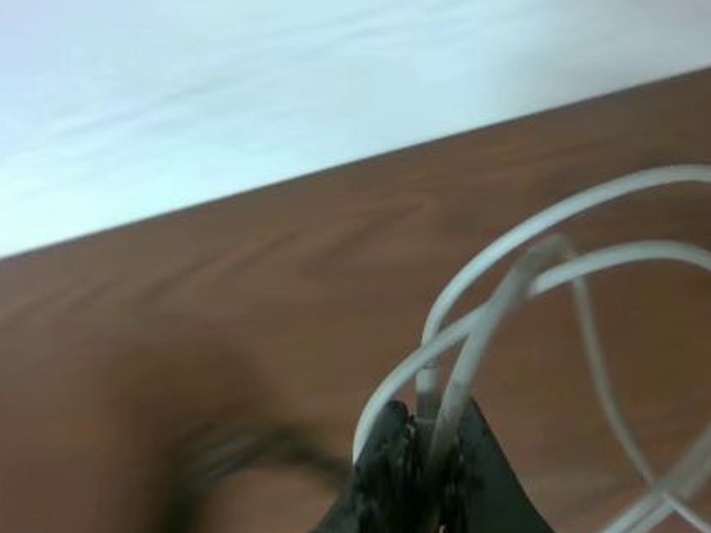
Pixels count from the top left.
Seen from the camera, the point at (238, 22) lies at a depth of 392 millimeters.
Along the camera's viewing axis, the point at (262, 511) is 449 millimeters out.
In this image, the depth of the point at (482, 365) is roughly 415 millimeters.
Of the two, the point at (292, 192) and the point at (684, 448), the farther is the point at (292, 192).
By my estimate, the point at (89, 78) is 444 millimeters from the camera.
Taking depth into account, the point at (684, 448) and the point at (699, 17) are 307 millimeters apart.
The depth of the point at (699, 17) is 371 millimeters.
The real-world distance between the point at (482, 365) and the point at (238, 22) is approximately 305 millimeters.
